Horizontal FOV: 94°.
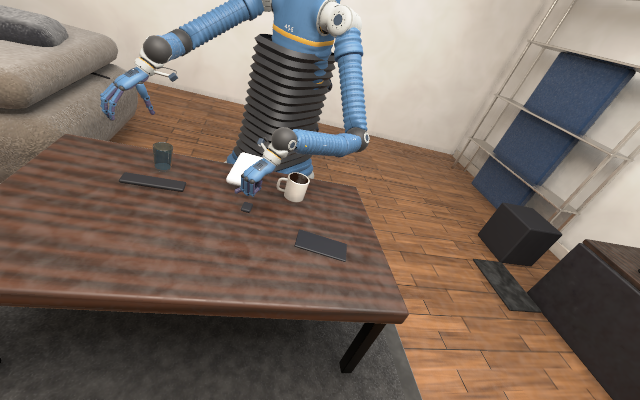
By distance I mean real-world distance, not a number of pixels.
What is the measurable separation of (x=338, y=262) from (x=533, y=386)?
1.180 m

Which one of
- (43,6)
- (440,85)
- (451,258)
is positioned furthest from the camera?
(440,85)

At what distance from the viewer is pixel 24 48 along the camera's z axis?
51.14 inches

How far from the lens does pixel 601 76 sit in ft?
7.142

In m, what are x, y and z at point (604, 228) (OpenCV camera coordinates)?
(2.082, 0.209, 2.191)

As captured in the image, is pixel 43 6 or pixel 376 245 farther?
pixel 43 6

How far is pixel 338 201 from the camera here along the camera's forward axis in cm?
129.5

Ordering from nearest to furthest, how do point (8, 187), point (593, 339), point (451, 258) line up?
point (8, 187) → point (593, 339) → point (451, 258)

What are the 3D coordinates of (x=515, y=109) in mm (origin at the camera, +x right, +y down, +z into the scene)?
(2008, -929, 3076)

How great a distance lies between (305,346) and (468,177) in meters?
2.908

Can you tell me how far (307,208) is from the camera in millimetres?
1185

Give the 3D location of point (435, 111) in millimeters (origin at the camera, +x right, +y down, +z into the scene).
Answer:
(1344, -1030, 3485)

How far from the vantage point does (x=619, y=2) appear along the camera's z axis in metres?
2.328

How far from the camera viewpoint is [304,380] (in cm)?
107.4

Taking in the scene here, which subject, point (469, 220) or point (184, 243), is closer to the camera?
point (184, 243)

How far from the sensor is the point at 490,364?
139.6 centimetres

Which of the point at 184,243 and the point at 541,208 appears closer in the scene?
the point at 184,243

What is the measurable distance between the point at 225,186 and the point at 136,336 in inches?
23.51

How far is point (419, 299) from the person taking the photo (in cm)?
160.1

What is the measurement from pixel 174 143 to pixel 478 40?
3089mm

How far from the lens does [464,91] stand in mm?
3389

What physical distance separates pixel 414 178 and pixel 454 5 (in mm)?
1691

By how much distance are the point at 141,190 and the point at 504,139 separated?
10.146ft
